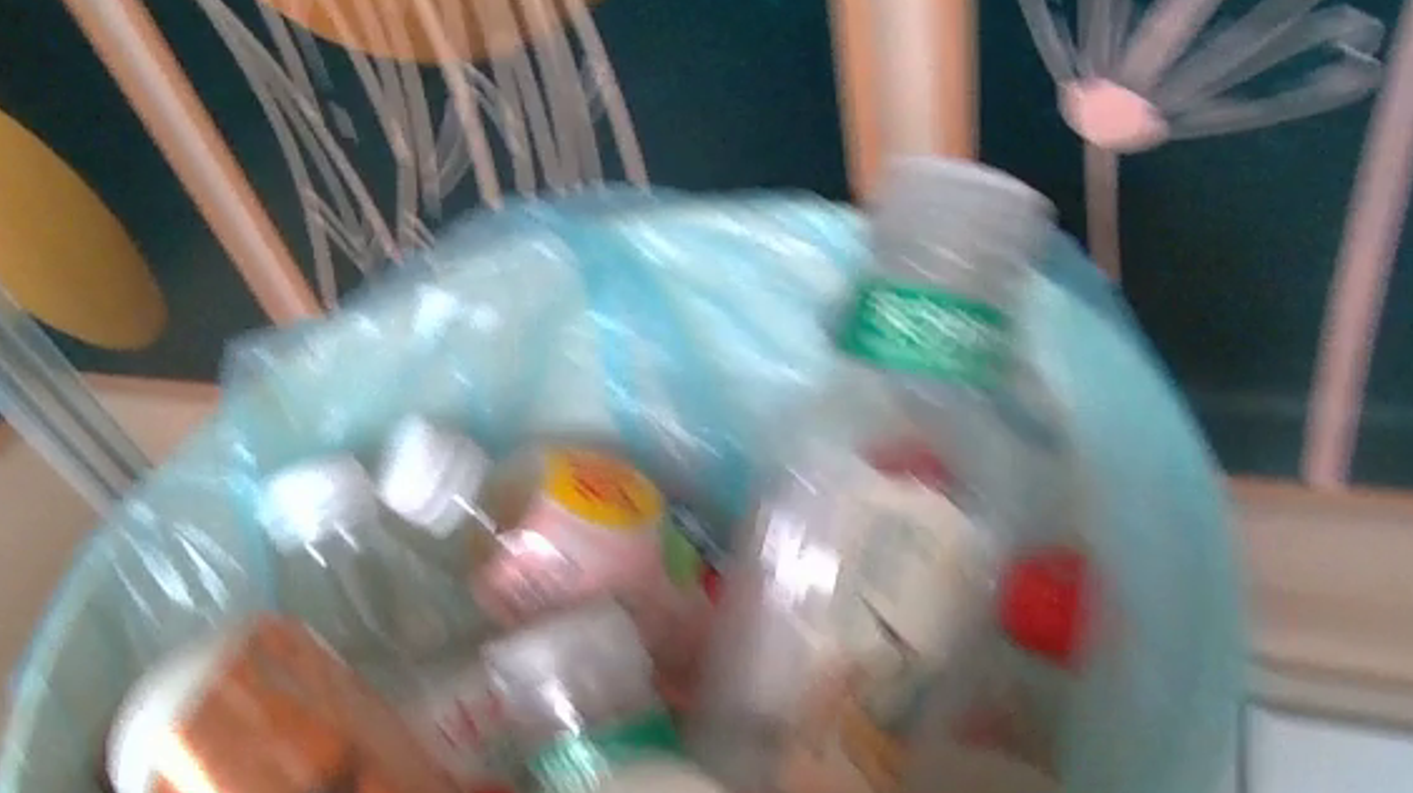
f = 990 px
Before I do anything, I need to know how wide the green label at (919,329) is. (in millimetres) ~19 millimetres.
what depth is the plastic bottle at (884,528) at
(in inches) ~8.6 inches.
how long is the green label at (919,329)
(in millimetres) ~38 millimetres.
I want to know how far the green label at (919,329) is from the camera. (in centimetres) ~22.4 centimetres.
